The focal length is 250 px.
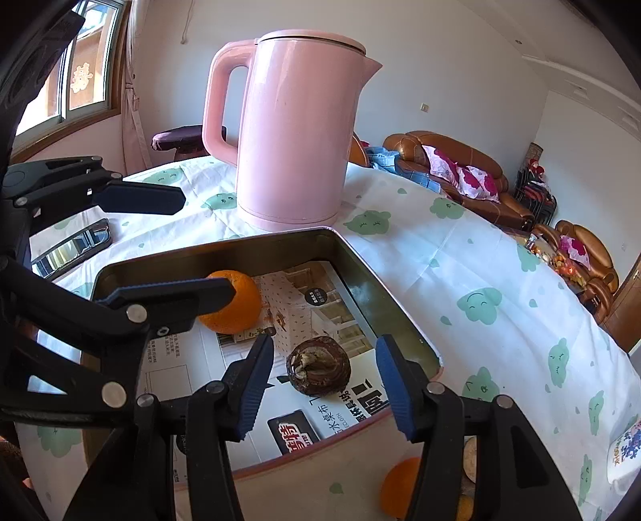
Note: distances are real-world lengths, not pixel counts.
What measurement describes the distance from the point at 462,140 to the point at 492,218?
45.93 inches

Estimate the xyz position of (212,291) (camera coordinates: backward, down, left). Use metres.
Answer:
(-0.089, 0.006, 0.043)

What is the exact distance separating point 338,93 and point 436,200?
19.6 cm

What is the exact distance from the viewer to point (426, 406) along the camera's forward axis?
66 millimetres

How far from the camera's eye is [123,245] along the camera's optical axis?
0.677 feet

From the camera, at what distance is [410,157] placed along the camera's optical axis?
2041 mm

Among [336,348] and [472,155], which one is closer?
[336,348]

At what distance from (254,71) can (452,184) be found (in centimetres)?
222.3

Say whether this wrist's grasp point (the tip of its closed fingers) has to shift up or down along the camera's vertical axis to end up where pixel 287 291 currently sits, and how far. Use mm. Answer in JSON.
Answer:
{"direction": "up", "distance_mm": 24}

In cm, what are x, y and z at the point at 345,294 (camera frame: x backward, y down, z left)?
(-20.9, 1.5, -1.9)

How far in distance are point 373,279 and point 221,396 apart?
129 millimetres

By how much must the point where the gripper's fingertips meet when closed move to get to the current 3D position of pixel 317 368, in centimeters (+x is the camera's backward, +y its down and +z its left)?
(-0.6, 1.6, 0.5)

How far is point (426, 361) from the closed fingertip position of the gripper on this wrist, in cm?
6.3

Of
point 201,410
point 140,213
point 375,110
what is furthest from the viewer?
point 375,110

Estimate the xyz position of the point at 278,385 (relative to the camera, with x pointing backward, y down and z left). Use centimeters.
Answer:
(-14.4, 7.0, 2.9)

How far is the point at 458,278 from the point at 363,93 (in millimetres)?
2433

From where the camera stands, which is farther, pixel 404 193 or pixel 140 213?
pixel 404 193

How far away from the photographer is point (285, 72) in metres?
0.170

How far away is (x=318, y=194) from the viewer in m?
0.260

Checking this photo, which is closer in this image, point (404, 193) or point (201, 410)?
point (201, 410)

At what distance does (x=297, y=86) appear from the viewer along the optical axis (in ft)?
0.585

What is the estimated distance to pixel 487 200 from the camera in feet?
7.026

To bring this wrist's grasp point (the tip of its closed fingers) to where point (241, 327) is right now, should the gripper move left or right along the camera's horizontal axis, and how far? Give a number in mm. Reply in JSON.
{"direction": "left", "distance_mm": 55}

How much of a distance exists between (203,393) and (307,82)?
0.801 feet

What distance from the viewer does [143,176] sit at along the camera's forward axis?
0.283m

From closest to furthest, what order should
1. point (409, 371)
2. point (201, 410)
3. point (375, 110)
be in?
point (201, 410), point (409, 371), point (375, 110)

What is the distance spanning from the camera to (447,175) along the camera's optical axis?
191.0 cm
